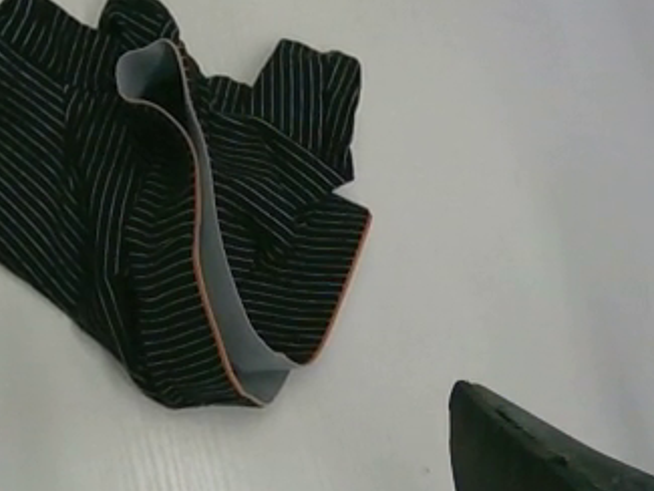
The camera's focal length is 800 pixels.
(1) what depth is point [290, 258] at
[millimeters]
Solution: 398
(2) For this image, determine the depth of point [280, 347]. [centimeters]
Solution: 38.1
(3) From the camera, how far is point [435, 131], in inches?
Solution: 18.4
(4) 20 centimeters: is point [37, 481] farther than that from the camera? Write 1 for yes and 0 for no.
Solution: 1
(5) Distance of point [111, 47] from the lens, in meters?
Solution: 0.382
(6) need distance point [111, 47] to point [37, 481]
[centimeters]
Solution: 20.8
